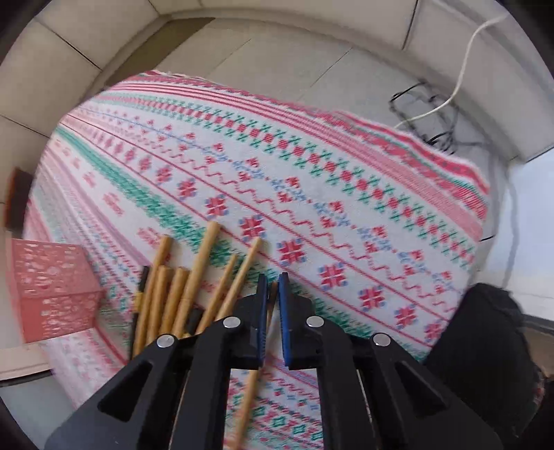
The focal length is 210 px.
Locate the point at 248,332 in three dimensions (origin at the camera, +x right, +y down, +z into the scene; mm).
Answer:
(-9, 39, 72)

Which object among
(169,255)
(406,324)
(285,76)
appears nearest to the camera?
(406,324)

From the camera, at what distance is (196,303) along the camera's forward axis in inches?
5.17

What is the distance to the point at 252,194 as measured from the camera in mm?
139

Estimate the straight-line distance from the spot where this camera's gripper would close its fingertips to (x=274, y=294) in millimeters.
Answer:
5

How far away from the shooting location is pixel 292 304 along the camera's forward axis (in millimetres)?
88

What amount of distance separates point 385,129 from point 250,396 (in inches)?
8.84

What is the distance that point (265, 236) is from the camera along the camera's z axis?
134 mm

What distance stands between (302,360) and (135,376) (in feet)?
0.186

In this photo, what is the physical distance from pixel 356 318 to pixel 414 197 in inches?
3.54

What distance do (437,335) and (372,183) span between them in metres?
0.123

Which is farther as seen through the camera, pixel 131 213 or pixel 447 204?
pixel 131 213

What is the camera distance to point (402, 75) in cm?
39.2

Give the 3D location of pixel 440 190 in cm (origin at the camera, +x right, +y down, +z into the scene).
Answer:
(12.1, -2.7, 11.8)

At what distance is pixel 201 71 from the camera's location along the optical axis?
0.487 metres

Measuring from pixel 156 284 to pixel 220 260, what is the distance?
5.3 cm

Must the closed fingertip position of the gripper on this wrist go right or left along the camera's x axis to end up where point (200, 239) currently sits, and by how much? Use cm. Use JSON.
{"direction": "left", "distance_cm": 5.1}

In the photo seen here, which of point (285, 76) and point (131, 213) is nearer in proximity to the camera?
point (131, 213)

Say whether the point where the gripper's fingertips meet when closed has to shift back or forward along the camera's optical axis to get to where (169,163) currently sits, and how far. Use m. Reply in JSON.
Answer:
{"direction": "forward", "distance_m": 0.026}

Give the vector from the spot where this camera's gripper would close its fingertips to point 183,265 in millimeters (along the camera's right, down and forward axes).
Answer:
(-65, -10, 11)

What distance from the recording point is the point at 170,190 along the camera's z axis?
0.151 meters

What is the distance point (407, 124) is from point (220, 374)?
535 millimetres

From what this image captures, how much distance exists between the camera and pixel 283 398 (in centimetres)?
12.0

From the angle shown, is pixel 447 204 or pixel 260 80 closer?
pixel 447 204

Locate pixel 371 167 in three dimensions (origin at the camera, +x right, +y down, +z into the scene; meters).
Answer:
(0.066, -0.041, 0.128)

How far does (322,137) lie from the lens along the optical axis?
5.35 inches

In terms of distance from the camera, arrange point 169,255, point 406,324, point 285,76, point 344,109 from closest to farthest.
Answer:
point 406,324, point 169,255, point 344,109, point 285,76
